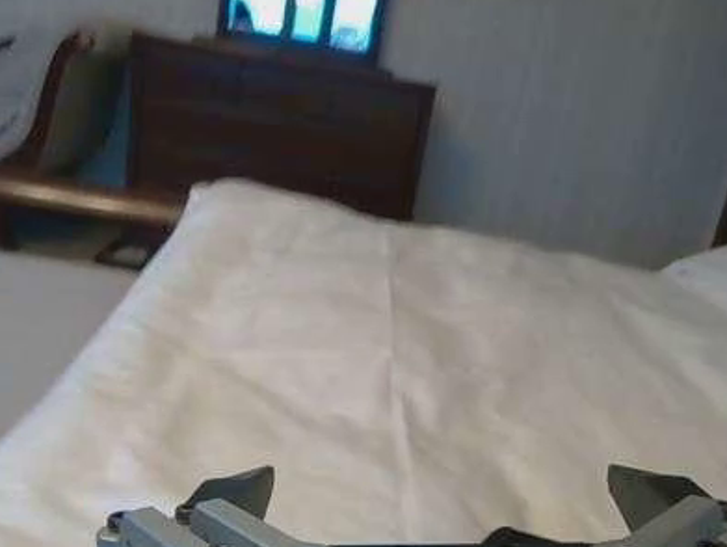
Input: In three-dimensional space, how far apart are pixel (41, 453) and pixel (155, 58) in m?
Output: Around 2.55 metres.
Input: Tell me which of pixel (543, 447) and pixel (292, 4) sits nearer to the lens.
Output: Pixel (543, 447).
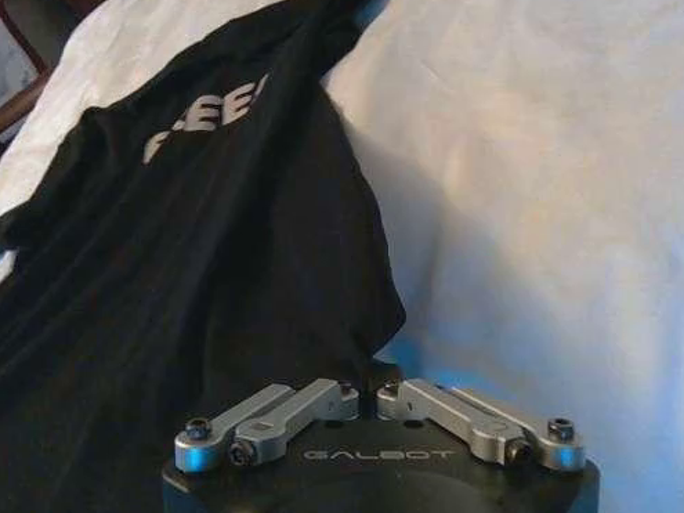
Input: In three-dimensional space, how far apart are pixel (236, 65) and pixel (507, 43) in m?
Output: Around 0.32 metres.
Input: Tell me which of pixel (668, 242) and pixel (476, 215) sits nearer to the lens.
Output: Pixel (668, 242).
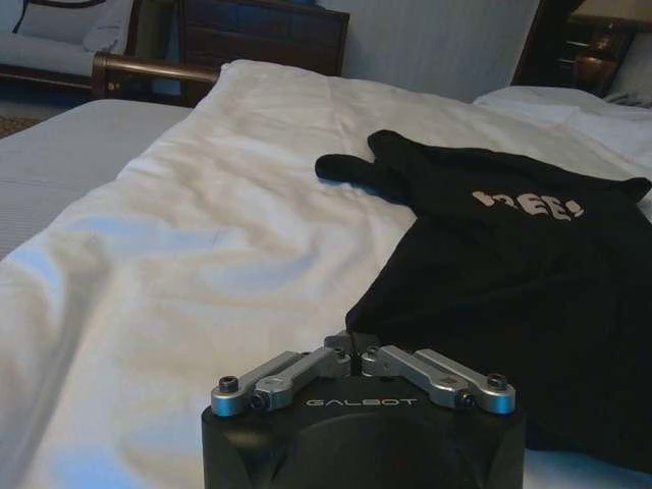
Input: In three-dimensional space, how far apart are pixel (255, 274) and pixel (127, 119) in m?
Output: Around 1.18 metres.
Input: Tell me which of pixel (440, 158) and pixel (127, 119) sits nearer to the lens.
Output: Pixel (440, 158).
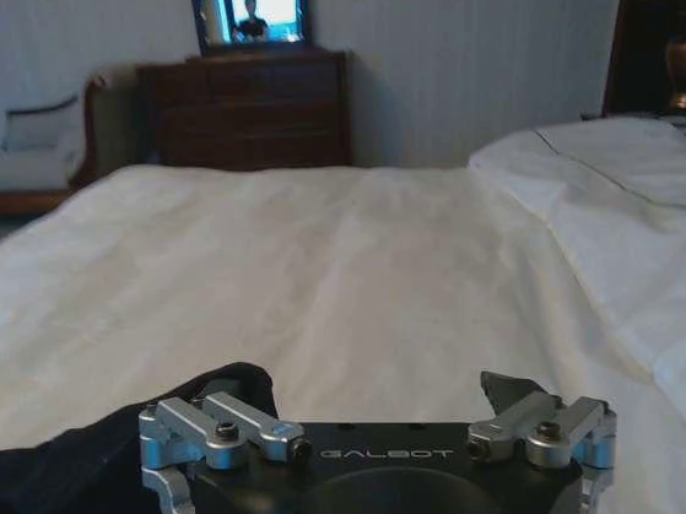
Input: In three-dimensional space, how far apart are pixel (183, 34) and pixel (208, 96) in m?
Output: Around 0.64 metres.
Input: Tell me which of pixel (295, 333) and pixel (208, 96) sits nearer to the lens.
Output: Pixel (295, 333).
